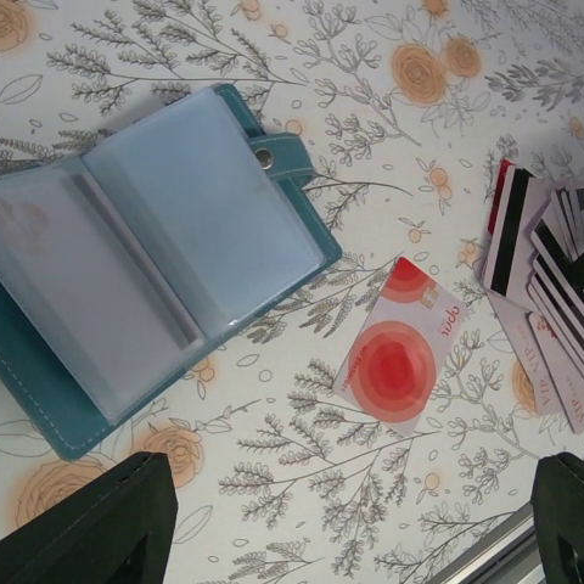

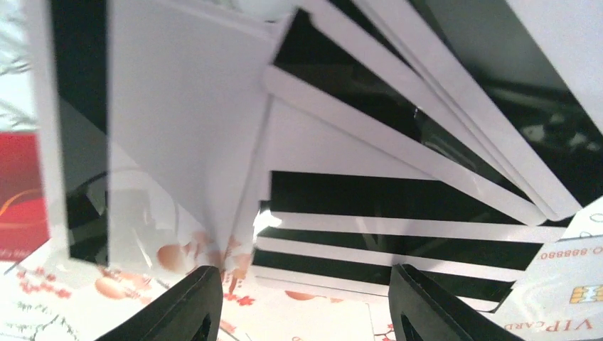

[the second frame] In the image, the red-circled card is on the left.
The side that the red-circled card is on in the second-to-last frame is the right.
